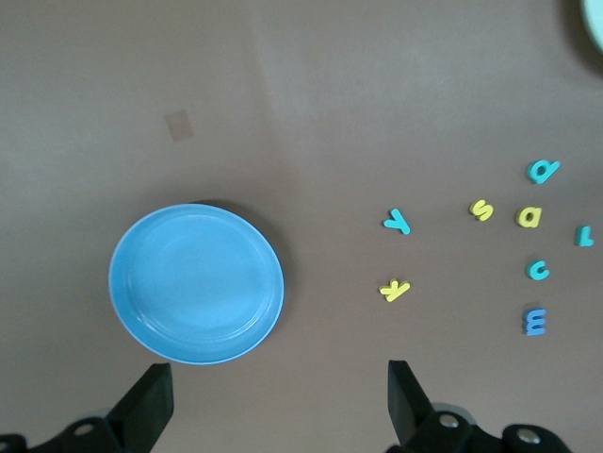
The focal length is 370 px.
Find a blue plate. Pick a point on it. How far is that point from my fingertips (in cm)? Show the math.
Where the fingertips would meet: at (281, 368), depth ≈ 16.4 cm
Blue plate: at (198, 285), depth ≈ 43.7 cm
Ahead = object depth − fingertip depth = 43.7 − 16.4 = 27.3 cm
Right of the fingertips ≈ -11.7 cm
Down from the fingertips ≈ 0.3 cm
Straight-line distance = √(ahead² + right² + down²) = √(27.3² + (-11.7)² + 0.3²) = 29.7 cm
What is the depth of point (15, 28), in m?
0.362
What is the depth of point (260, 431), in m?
0.501
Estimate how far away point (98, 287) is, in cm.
43.6
